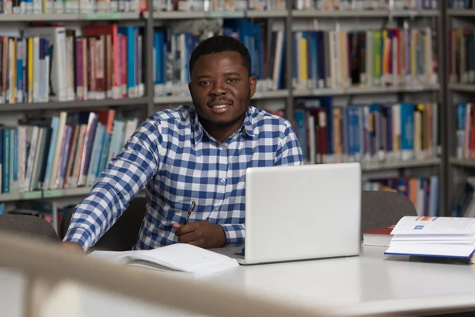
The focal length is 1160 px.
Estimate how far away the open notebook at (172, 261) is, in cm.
248.2
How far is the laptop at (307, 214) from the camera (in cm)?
259.5
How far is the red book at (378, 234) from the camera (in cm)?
311.2
